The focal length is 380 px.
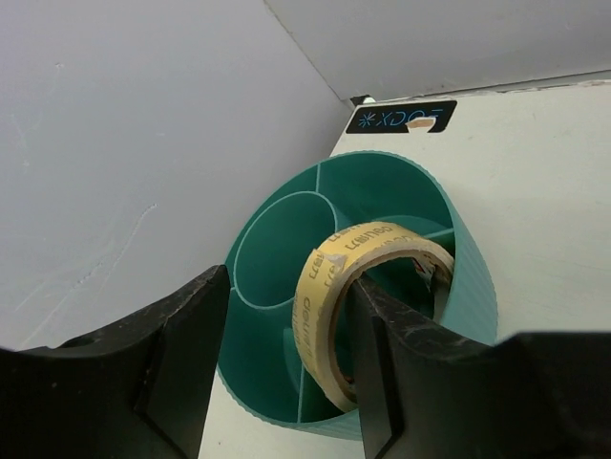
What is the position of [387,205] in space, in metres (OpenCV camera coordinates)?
(0.059, -0.019, 0.250)

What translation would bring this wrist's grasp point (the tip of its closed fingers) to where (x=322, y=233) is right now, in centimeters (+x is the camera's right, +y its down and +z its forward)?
(1.9, -1.6, 5.9)

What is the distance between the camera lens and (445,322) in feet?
0.46

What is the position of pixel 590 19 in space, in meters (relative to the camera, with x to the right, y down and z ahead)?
(0.195, -0.142, 0.248)

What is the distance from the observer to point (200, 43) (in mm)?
322

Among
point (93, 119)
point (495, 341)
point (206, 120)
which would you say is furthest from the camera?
point (206, 120)

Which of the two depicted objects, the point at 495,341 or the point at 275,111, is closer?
the point at 495,341

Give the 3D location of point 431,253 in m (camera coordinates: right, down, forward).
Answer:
(0.052, 0.008, 0.146)

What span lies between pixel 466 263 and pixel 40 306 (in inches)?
11.69

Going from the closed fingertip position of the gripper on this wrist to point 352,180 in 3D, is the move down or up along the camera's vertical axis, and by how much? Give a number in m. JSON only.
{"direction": "up", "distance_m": 0.050}

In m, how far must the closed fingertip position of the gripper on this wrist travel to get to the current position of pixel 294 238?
0.06

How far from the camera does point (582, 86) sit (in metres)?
0.26

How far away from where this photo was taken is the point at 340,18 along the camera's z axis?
33.5 cm

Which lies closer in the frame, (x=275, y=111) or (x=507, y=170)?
(x=507, y=170)

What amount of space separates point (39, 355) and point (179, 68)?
12.55 inches

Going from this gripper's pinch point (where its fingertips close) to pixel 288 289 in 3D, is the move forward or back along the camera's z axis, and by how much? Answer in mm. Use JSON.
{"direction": "forward", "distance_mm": 65}

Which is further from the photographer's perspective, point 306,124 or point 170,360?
point 306,124

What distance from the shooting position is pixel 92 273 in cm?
30.0

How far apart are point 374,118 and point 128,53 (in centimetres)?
22.6

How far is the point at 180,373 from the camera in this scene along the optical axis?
0.10 meters

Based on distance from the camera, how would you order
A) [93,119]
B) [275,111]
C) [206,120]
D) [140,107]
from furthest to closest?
[275,111]
[206,120]
[140,107]
[93,119]

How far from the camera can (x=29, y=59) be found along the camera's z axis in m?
0.25

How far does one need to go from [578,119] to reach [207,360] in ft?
0.90

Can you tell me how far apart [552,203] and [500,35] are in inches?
5.67

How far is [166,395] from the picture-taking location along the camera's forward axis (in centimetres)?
8.6

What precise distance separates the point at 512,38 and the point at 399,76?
0.351ft

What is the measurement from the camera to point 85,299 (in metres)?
0.30
